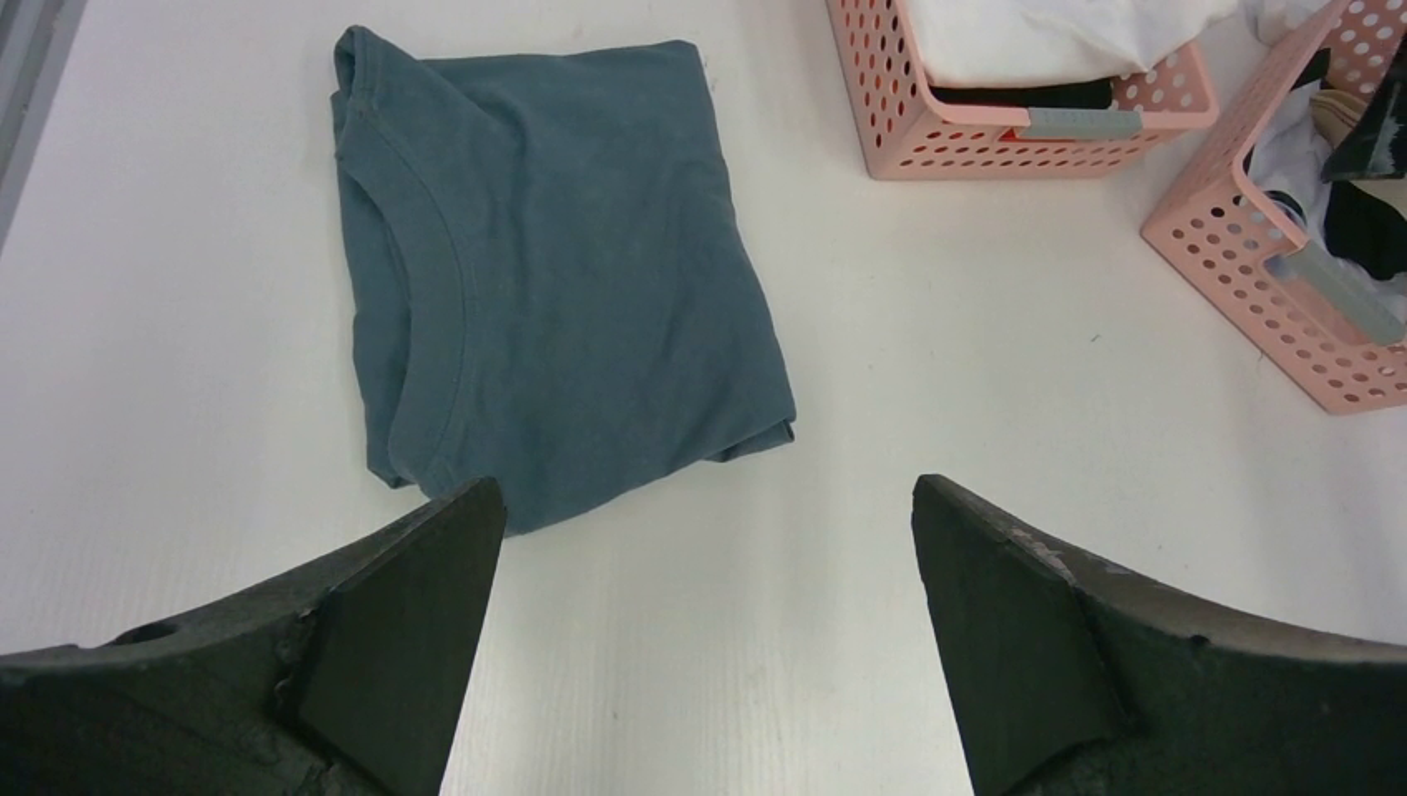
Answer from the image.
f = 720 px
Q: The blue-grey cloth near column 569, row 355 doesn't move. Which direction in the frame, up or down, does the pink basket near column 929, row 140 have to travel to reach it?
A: down
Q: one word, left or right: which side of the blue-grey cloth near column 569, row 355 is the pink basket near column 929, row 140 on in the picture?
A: right
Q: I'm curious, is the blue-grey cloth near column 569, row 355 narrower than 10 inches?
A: yes
